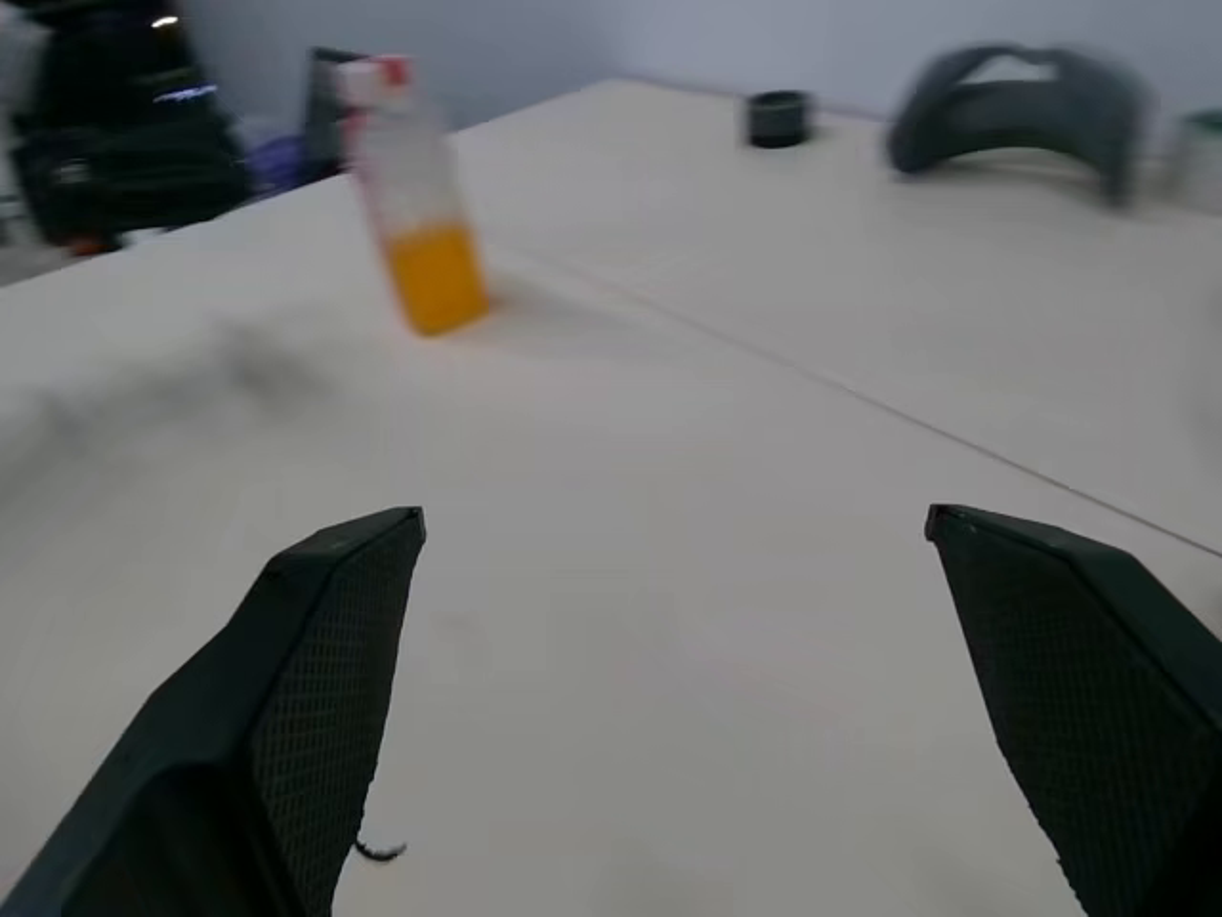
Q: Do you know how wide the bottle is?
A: 53 millimeters
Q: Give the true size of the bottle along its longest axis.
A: 162 millimeters
